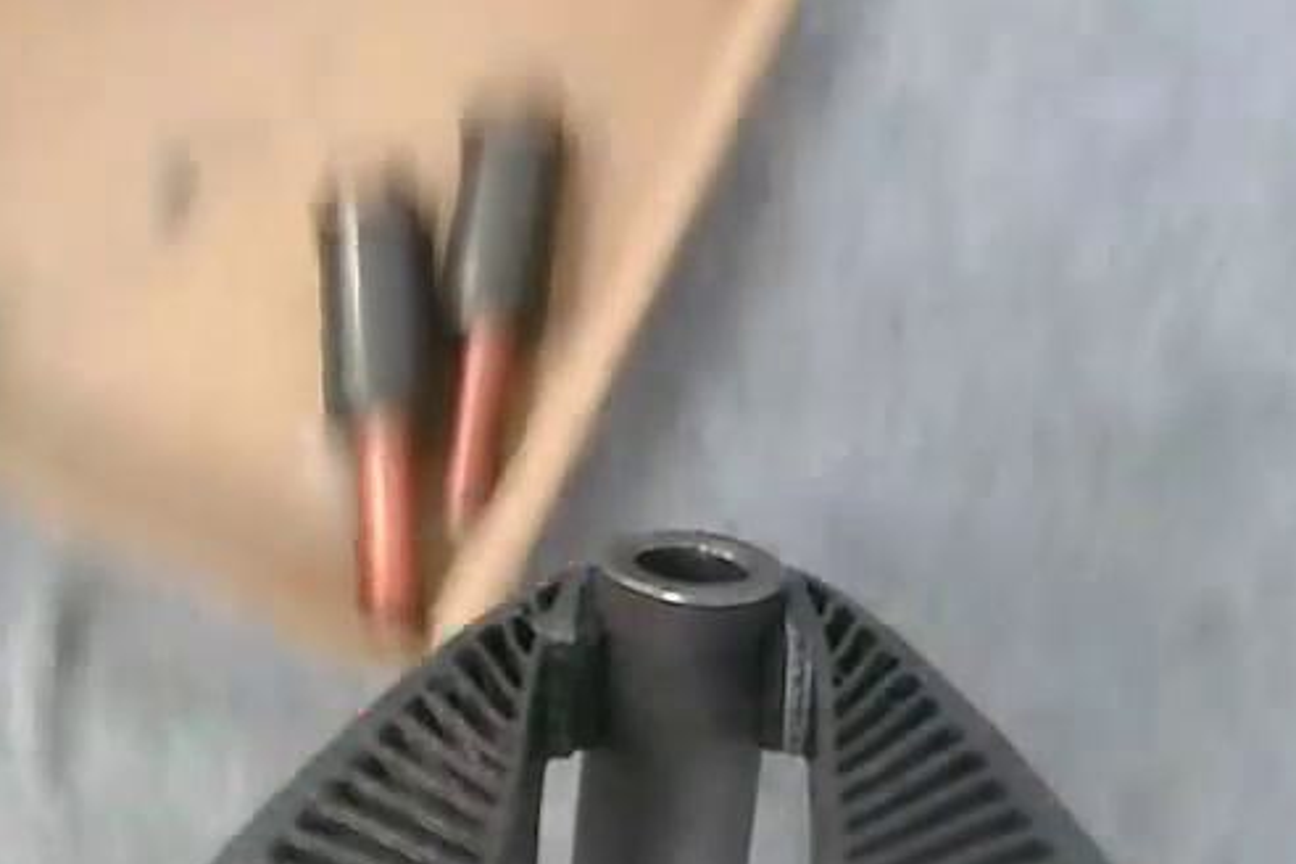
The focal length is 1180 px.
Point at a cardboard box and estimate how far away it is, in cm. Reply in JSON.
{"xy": [133, 19], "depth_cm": 23.6}
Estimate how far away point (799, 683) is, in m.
0.112
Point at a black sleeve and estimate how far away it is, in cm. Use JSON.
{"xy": [673, 728], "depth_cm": 11.2}
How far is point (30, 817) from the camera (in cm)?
17.1
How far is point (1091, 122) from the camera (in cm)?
27.0
